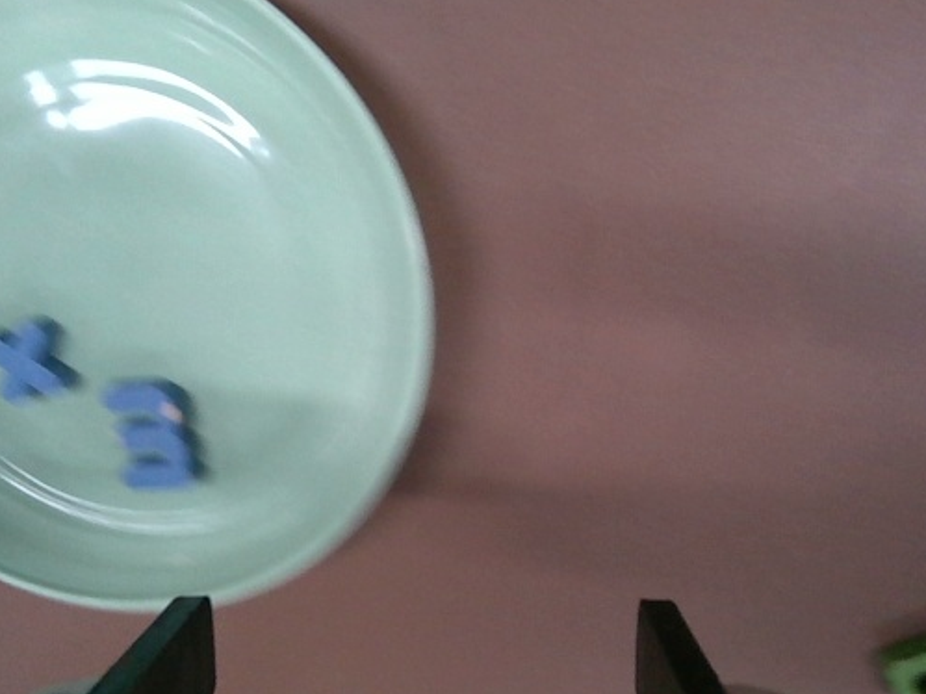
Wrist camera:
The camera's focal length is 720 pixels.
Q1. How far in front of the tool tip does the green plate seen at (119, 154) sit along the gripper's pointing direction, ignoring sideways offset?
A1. 6.0 cm.

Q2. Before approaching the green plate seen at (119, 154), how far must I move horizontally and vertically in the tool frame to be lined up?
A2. 9.4 cm to the left, 12.1 cm up.

